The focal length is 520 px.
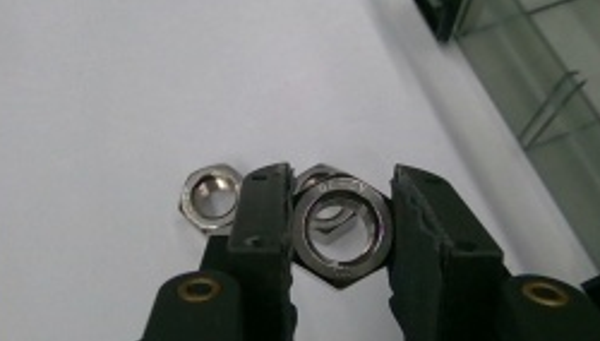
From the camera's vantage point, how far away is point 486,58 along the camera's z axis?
17.0cm

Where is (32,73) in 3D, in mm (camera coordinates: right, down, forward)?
(-100, -36, 191)

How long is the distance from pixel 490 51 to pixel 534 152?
34 millimetres

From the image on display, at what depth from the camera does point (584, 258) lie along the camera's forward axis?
0.156 m

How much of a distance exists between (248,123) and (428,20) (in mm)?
73

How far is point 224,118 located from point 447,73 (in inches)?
3.13

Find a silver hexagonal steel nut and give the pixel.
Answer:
(339,231)

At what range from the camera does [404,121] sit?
0.580 feet

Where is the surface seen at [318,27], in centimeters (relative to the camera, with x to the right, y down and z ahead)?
(0.7, -5.3, 19.4)

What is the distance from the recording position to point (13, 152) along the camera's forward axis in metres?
0.178

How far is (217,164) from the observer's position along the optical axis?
0.166 meters

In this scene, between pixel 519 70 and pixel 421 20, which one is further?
pixel 421 20

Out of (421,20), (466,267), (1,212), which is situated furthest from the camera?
(421,20)

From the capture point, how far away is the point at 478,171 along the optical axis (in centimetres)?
16.8

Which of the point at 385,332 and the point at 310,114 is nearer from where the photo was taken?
the point at 385,332

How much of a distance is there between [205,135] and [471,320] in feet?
0.413

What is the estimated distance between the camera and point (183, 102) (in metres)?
0.183

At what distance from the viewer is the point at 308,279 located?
0.155 m
